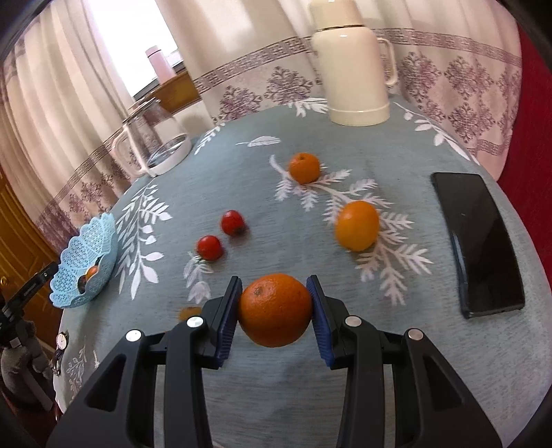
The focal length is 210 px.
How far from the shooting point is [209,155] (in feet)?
1.394

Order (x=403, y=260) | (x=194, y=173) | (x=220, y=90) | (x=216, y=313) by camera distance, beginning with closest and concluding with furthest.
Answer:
(x=216, y=313) → (x=403, y=260) → (x=194, y=173) → (x=220, y=90)

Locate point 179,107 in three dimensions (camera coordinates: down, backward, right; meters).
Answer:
(-0.407, -0.587, -0.324)

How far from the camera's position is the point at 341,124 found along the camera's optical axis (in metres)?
0.340

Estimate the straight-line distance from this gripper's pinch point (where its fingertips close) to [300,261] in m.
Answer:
0.062

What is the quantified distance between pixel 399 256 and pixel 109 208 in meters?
1.086

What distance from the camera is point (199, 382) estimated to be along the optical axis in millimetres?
49

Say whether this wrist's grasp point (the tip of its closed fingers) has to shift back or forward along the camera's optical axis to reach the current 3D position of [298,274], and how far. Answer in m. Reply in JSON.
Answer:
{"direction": "forward", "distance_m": 0.050}

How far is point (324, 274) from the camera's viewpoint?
0.170 m

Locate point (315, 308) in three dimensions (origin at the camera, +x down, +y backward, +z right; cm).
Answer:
(3.8, -9.2, 1.9)

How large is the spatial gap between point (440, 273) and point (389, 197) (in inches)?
3.83

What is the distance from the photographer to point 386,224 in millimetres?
180

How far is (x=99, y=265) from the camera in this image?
22.6 cm

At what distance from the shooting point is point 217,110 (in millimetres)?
539

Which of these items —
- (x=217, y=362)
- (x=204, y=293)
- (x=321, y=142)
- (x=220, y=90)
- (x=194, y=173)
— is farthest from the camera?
(x=220, y=90)

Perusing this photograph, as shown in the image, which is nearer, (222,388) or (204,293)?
(222,388)

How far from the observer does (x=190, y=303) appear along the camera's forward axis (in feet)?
0.638

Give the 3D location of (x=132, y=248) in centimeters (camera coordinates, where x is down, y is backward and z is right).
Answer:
(3.7, -30.1, -24.0)

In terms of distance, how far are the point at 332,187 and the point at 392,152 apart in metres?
0.107

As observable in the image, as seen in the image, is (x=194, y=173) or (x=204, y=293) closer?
(x=204, y=293)

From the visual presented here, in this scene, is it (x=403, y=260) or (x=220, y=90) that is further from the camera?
(x=220, y=90)

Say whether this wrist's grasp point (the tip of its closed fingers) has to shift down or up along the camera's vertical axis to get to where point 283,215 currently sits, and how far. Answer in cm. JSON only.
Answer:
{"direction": "up", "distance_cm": 5.0}

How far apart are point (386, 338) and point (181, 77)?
0.760 m

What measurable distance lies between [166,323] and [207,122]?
641 millimetres

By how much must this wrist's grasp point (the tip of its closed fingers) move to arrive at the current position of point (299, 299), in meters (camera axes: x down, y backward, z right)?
(-0.003, 0.036, 0.010)

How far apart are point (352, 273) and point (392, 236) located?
0.169 feet

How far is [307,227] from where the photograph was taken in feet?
0.687
